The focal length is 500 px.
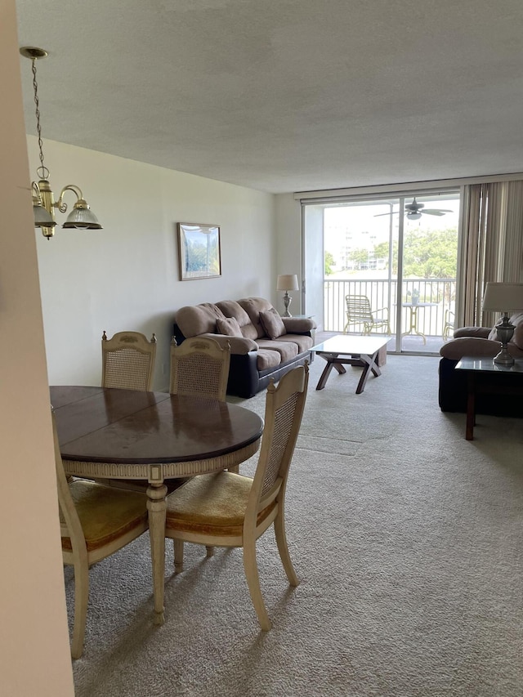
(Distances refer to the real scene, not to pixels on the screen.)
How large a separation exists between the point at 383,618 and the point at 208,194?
17.5 ft

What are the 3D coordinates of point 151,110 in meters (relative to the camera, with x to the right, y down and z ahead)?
(-0.74, -1.60, 3.38)

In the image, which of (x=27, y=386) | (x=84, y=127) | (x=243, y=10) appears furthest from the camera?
(x=84, y=127)

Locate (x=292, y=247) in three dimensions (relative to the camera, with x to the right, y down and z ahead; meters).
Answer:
(0.51, -1.62, 8.10)

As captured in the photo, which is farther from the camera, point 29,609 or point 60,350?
point 60,350

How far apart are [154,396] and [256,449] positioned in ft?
2.95

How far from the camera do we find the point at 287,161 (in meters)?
5.23

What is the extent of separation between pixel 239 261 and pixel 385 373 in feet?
8.34

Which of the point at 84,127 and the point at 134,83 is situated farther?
the point at 84,127

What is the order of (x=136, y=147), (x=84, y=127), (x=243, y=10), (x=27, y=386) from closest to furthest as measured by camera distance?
(x=27, y=386), (x=243, y=10), (x=84, y=127), (x=136, y=147)

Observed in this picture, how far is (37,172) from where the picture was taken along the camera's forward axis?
3.93 metres

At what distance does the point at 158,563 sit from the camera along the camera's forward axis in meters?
2.04

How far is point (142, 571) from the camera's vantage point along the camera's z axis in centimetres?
238

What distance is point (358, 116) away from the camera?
12.0ft

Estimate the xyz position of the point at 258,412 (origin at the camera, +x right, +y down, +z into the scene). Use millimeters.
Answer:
(-27, 603, 4762)

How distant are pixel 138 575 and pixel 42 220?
1.72 metres

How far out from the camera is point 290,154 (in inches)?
191

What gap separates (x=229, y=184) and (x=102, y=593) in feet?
18.3

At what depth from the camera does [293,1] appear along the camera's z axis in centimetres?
199

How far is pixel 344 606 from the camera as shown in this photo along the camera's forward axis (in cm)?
210

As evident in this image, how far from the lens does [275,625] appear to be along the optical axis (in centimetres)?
200

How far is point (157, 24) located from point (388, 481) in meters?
2.81

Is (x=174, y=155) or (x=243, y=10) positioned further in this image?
(x=174, y=155)
